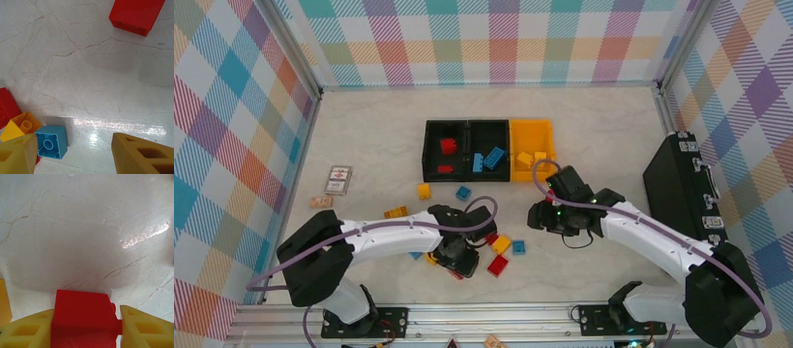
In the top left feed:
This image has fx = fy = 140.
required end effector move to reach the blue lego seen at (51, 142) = Left: 2.5 cm; down: 5.6 cm; forward: 5.0 cm.
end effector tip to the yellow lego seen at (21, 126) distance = 10.4 cm.
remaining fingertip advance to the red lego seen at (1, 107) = 8.9 cm.
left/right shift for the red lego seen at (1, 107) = Left: 9.6 cm.
